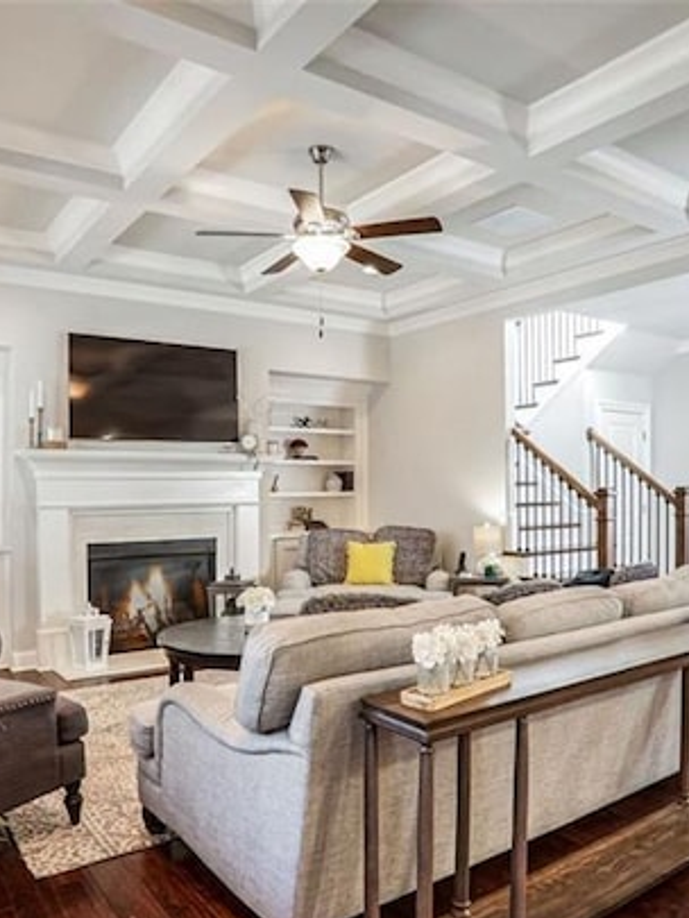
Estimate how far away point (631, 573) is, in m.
4.035
